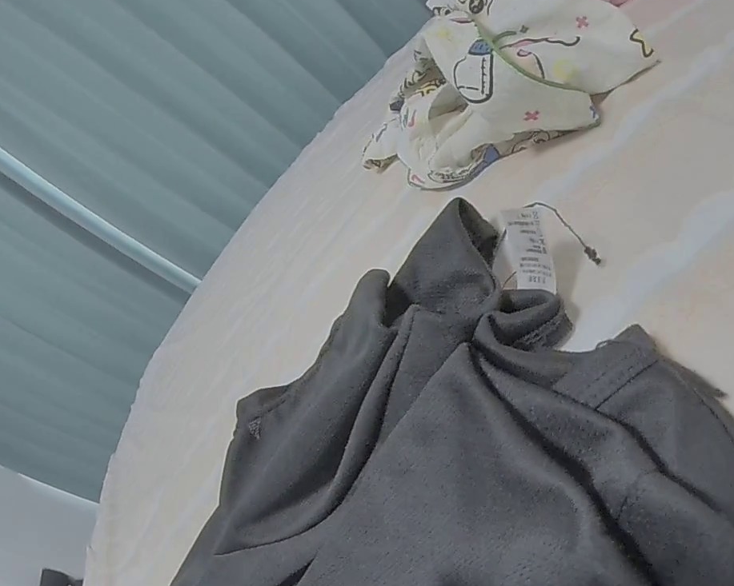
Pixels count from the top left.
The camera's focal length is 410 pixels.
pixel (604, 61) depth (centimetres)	18.8
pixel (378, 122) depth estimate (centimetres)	60.2
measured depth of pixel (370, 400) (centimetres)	14.1
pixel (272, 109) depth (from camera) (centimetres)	145.5
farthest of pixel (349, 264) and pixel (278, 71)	pixel (278, 71)
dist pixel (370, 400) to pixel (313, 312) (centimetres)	19.2
